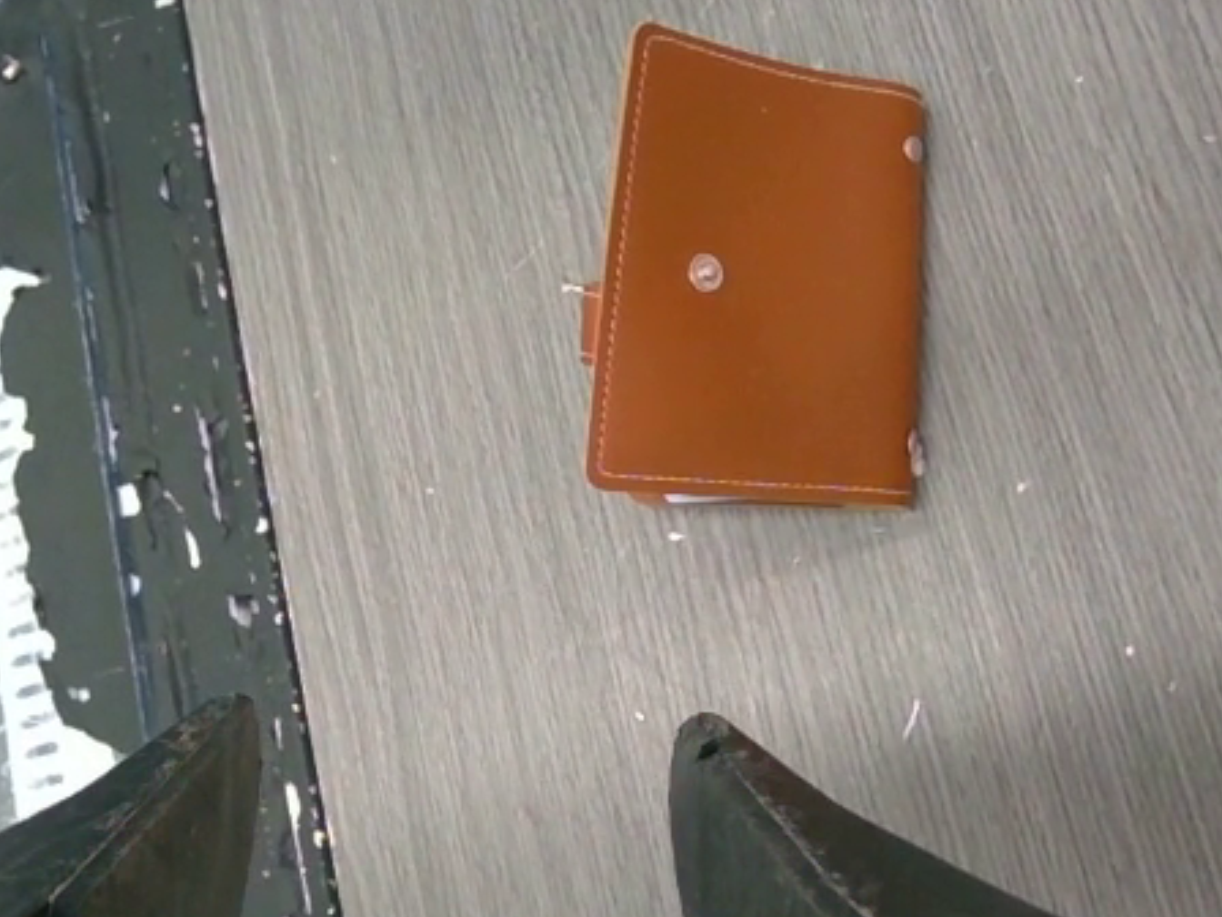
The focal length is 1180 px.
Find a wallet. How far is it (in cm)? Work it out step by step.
Pixel: (756, 296)
Edges: (747, 500), (758, 58)
Size in the image = sqrt((758 - 747)^2 + (500 - 58)^2) = 442 px
Real size: about 10.7 cm
Distance = focal length * real size / size in the image = 1180 * 10.7 / 442 = 28.6 cm
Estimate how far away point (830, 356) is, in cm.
28.4
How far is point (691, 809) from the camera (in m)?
0.134
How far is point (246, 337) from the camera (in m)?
0.390
